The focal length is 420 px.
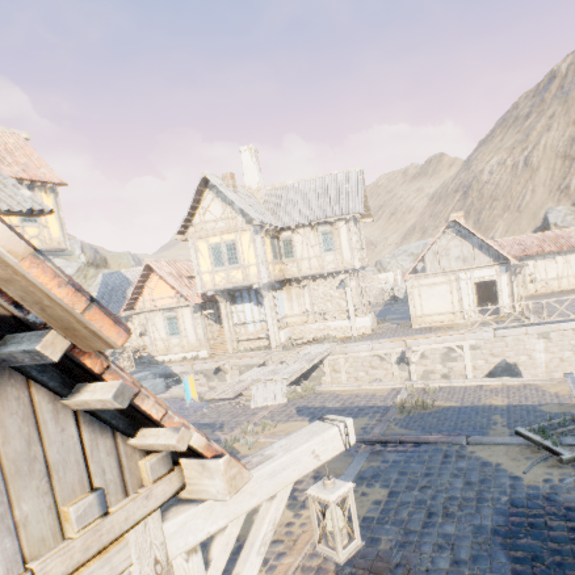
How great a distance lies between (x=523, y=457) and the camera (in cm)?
728

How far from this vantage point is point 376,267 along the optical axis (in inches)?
1800

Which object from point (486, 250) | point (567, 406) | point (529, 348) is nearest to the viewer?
point (567, 406)

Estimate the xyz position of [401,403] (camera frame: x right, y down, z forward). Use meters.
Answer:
(3.19, 3.25, 11.19)

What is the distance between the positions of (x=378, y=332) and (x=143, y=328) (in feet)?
47.4

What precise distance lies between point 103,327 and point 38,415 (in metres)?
0.53

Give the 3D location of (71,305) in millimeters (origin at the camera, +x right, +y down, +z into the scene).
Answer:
(-691, 65, 1463)

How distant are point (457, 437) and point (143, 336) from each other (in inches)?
1019

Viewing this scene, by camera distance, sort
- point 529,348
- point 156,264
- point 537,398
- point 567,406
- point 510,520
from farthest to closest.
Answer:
point 156,264 → point 529,348 → point 537,398 → point 567,406 → point 510,520

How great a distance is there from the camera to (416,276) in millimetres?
23842

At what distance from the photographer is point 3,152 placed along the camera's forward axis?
2085 cm

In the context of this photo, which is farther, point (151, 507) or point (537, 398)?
point (537, 398)

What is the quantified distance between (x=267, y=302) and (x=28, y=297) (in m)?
22.6

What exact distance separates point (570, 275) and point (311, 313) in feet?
64.8

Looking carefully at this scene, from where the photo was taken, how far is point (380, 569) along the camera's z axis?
17.3 feet

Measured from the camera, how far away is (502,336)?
19.1m

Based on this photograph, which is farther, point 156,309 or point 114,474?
point 156,309

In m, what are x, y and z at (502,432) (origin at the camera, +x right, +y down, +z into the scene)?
(4.73, 3.20, 8.54)

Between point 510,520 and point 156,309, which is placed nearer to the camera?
point 510,520

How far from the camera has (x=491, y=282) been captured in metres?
27.6

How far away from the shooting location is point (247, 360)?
76.8 ft

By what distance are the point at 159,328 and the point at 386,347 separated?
14526mm

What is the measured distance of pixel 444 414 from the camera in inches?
402
